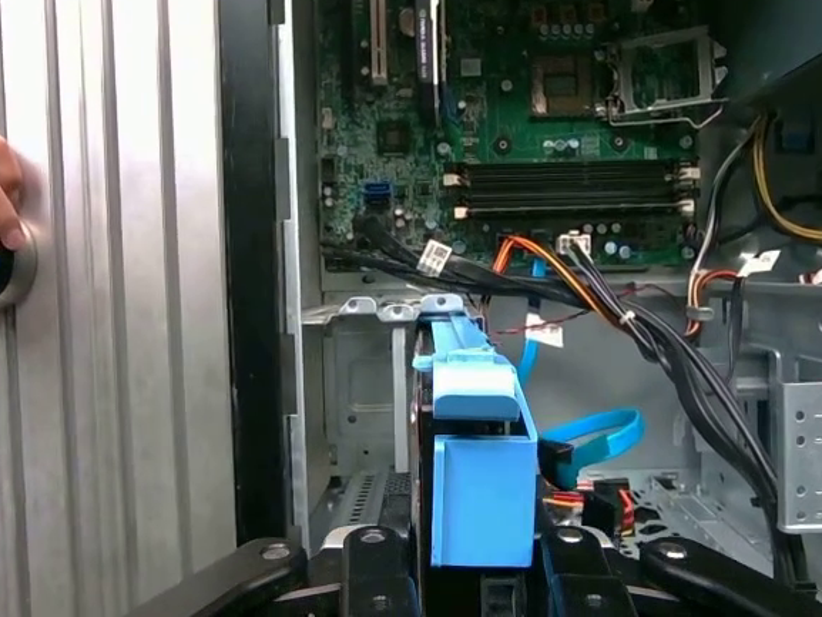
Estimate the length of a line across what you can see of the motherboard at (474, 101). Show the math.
True span ≈ 24.5 cm
Edge pixels: (319, 101), (714, 101)
Span in pixels = 714 - 319 = 395 px
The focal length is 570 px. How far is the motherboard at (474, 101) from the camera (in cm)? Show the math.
Depth = focal length × true span / span in pixels = 570 × 24.5 / 395 = 35.4 cm
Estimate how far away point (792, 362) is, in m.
0.270
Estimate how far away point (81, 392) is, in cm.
39.5
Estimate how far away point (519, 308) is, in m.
0.323
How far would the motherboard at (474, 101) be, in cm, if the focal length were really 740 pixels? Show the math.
Depth = focal length × true span / span in pixels = 740 × 24.5 / 395 = 45.9 cm
